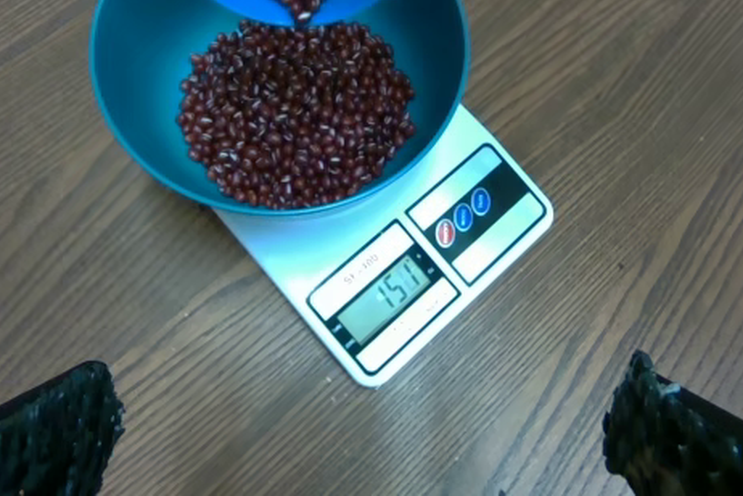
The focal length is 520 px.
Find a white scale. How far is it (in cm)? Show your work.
Pixel: (380, 264)
Endpoints: (292, 304), (493, 137)
Size in pixels = sqrt((493 - 292)**2 + (304 - 137)**2) = 261 px
Real size ~ 15.1 cm
Distance from the camera = focal length * real size / size in pixels = 520 * 15.1 / 261 = 30.1 cm
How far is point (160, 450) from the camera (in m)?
0.27
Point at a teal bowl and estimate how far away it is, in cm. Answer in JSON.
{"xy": [158, 21], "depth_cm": 26.6}
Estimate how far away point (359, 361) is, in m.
0.28
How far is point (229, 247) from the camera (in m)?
0.30
